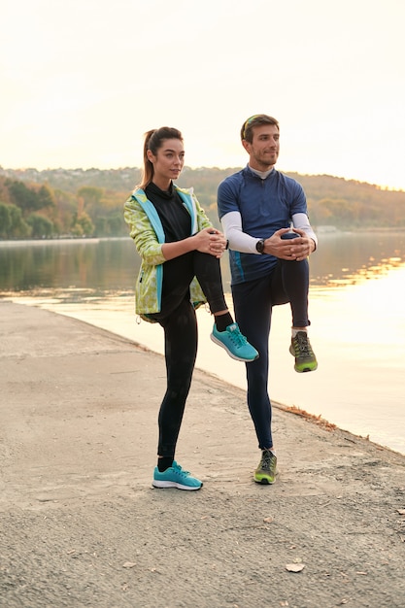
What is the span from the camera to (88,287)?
27578 mm

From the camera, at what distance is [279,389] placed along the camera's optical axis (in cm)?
896

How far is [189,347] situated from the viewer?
4102 millimetres

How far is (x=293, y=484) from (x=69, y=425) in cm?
209

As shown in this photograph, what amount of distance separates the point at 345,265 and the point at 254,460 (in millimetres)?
38410

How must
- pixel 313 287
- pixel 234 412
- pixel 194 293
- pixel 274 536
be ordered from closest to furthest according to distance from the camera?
pixel 274 536 < pixel 194 293 < pixel 234 412 < pixel 313 287

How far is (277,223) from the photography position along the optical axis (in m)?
4.34

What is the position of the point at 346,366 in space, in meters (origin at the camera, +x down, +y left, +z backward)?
(0.88, -2.02, -10.51)

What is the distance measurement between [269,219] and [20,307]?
1203 centimetres

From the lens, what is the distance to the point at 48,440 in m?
5.23

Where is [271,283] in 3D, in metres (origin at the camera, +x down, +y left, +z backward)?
(-0.12, -0.40, -4.29)

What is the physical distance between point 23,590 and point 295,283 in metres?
2.07

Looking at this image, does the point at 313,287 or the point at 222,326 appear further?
the point at 313,287

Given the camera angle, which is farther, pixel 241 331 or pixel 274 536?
pixel 241 331

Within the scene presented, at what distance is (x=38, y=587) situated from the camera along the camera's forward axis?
9.80 ft

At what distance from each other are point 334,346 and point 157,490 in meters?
8.90

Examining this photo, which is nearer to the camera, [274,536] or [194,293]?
[274,536]

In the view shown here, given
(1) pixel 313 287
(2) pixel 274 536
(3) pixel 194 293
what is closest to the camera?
(2) pixel 274 536

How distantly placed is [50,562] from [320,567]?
1.15 metres

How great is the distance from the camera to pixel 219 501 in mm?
3943

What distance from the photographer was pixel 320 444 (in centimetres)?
509

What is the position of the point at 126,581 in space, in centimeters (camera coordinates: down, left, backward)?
(112, 31, -303)

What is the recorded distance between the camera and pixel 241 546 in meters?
3.34
